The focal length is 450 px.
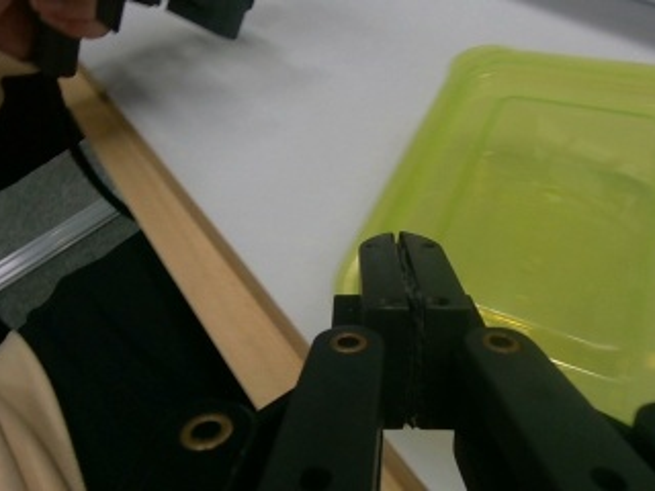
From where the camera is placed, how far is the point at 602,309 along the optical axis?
0.172 metres

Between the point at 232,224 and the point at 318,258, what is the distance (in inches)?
2.17

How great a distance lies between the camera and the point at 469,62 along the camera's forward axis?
27.4 cm

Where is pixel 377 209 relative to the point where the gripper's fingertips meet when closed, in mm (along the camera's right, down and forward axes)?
(9, -25, 115)

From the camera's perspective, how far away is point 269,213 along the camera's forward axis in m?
0.242

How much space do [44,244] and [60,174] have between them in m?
0.260

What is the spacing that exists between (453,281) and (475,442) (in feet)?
0.097

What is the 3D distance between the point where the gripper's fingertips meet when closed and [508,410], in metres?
0.059

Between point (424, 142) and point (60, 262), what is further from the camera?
point (60, 262)

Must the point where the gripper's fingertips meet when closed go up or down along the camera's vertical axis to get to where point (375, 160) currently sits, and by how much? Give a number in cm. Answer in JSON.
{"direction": "up", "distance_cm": 5.4}

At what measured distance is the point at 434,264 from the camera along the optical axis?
0.298 ft

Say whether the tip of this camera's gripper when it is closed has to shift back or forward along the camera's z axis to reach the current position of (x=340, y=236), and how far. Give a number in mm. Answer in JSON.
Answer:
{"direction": "forward", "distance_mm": 112}

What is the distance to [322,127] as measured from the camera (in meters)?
0.272

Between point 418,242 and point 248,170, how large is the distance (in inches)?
7.03

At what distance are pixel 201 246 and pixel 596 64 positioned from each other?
9.85 inches

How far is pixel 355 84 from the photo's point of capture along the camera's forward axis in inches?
11.44

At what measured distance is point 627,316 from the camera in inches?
6.63

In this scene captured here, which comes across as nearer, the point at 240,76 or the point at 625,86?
the point at 625,86

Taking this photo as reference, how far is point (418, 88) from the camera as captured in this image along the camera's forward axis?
275mm

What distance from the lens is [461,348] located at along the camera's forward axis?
0.232 feet

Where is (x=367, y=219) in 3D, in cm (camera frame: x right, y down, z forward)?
(2.1, -1.3, 22.5)

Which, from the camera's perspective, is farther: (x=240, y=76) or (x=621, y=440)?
(x=240, y=76)

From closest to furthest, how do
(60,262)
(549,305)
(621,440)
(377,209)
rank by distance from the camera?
1. (621,440)
2. (549,305)
3. (377,209)
4. (60,262)

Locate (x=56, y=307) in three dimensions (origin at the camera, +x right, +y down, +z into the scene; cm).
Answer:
(-19.8, 4.6, 34.0)

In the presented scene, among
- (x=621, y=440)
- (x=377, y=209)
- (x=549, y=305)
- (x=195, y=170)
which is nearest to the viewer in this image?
(x=621, y=440)

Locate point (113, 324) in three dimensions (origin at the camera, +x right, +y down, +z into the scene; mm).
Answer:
(-148, 55, 320)

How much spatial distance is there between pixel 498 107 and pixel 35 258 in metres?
1.251
